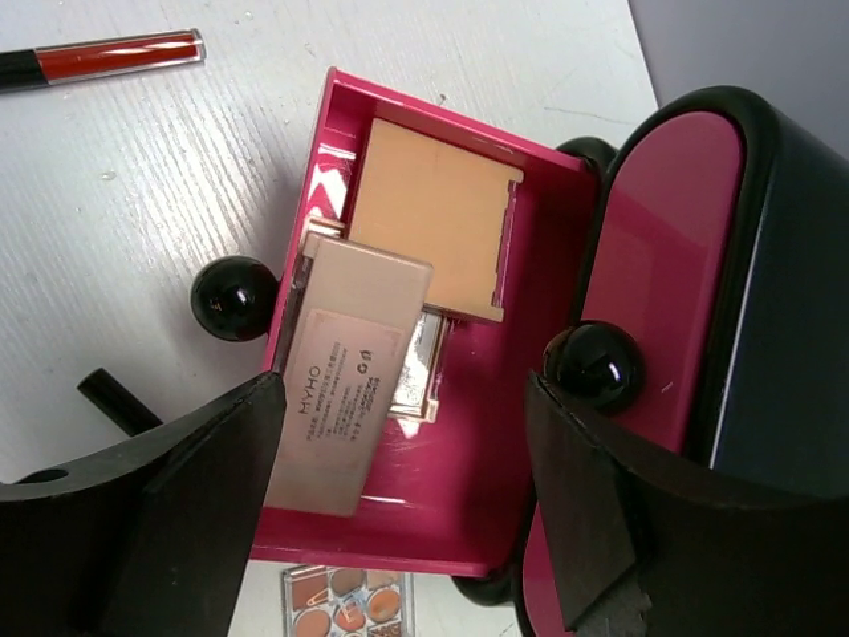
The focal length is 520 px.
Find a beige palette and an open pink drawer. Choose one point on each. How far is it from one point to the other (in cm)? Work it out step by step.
Beige palette: pixel (352, 392), depth ≈ 19.2 cm
Open pink drawer: pixel (438, 511), depth ≈ 22.2 cm
Gap across the image ≈ 6.4 cm
Depth gap = 22.2 − 19.2 = 3.0 cm
Distance = √(gap across the image² + depth gap²) = √(6.4² + 3.0²) = 7.1 cm
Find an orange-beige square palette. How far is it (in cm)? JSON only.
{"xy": [431, 212], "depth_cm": 20.1}
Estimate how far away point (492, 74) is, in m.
0.313
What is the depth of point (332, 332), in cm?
18.4
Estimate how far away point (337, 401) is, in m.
0.191
